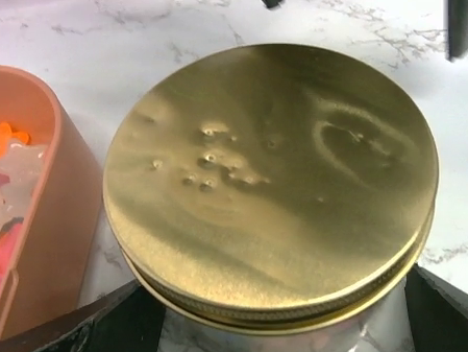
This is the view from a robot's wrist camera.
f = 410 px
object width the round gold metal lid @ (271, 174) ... 7.7 cm
